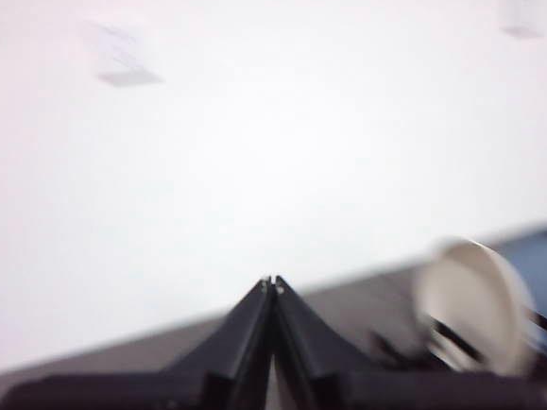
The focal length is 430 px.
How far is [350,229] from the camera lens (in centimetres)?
94.7

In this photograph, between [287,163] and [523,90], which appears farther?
[523,90]

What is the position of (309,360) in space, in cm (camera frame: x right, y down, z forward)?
(0.7, 3.0, 8.3)

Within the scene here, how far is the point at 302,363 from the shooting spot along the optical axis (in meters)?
0.082

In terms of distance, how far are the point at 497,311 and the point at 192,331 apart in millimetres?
541

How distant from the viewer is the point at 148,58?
715 millimetres

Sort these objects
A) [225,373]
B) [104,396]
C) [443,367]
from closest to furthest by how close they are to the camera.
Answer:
1. [104,396]
2. [225,373]
3. [443,367]

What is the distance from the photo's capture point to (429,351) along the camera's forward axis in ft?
2.205

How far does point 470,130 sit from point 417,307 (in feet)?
1.380

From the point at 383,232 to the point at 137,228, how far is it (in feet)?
1.749

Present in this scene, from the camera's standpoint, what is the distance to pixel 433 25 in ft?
2.839

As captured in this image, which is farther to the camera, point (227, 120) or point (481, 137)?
point (481, 137)

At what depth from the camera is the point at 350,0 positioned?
0.800 meters

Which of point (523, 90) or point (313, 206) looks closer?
point (313, 206)

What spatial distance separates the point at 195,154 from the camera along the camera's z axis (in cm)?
79.0

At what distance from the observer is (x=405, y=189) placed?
3.146 ft

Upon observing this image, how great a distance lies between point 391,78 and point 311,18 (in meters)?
0.208

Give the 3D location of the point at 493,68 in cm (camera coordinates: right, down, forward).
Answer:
(47.5, -29.5, 93.2)

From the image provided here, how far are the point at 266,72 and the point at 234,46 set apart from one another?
0.240 feet

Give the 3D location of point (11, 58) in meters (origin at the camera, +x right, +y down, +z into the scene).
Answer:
(-0.399, -0.225, 0.655)

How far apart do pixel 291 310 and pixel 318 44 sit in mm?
775

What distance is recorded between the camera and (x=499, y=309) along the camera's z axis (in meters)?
0.580

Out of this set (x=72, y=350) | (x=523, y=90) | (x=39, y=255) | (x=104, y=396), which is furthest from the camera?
(x=523, y=90)
